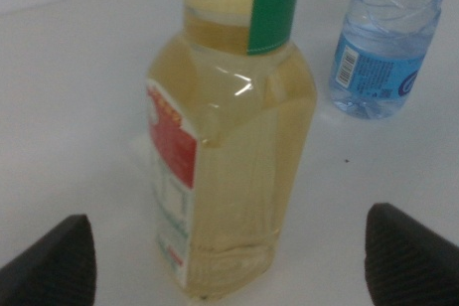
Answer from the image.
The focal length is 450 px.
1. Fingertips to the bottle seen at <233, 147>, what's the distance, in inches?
2.7 inches
